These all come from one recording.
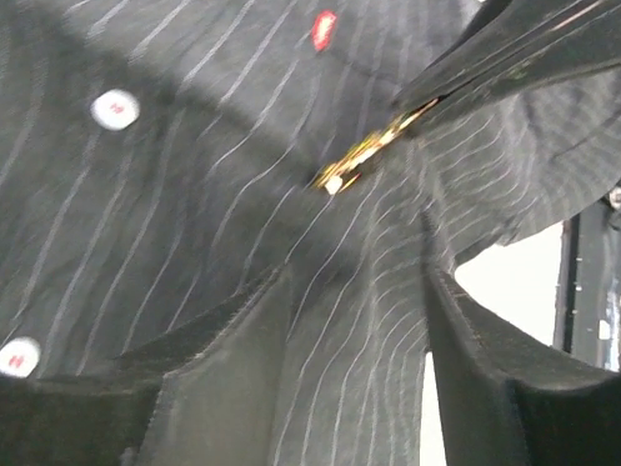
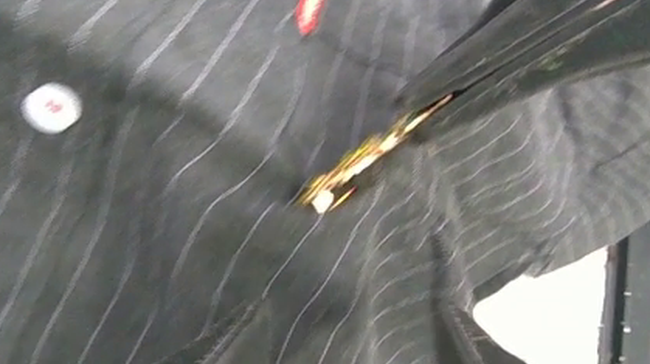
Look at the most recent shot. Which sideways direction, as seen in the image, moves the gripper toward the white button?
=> Left
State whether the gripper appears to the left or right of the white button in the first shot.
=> Right
